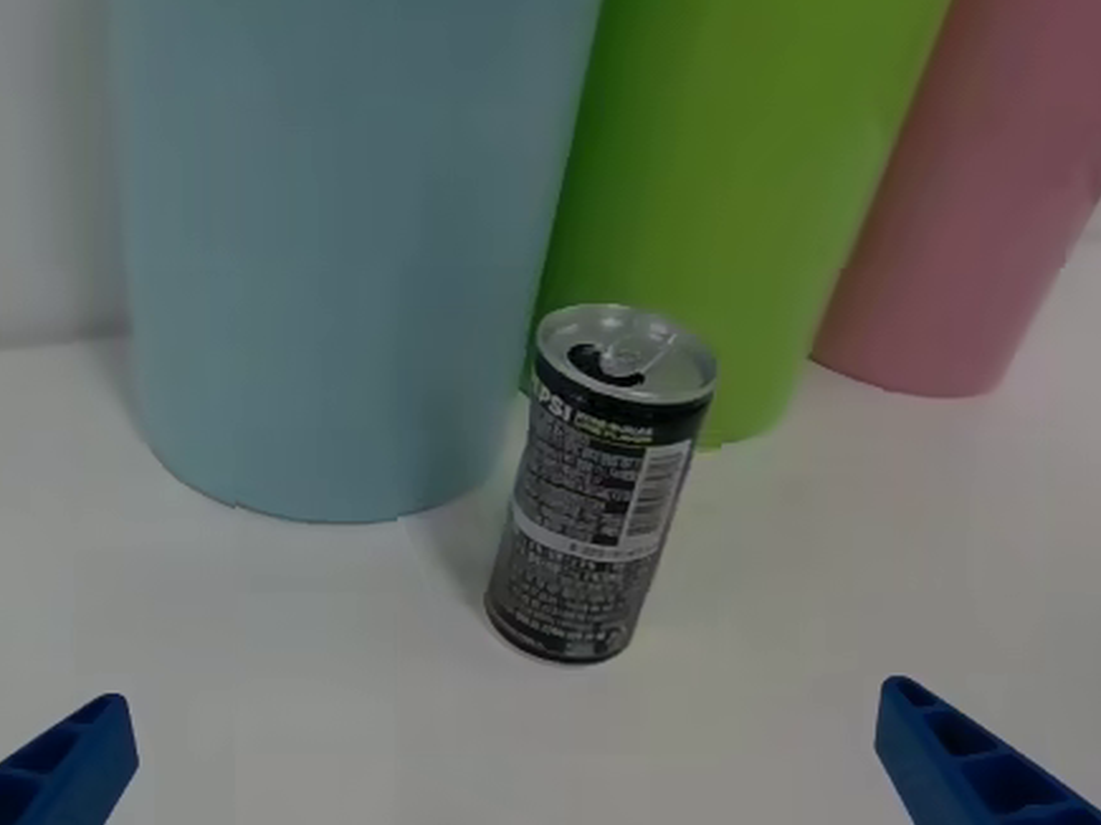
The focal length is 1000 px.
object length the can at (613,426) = 11.1 cm
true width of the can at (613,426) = 4.6 cm
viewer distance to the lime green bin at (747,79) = 34.5 cm
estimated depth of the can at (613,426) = 26.6 cm
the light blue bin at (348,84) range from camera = 26.6 cm
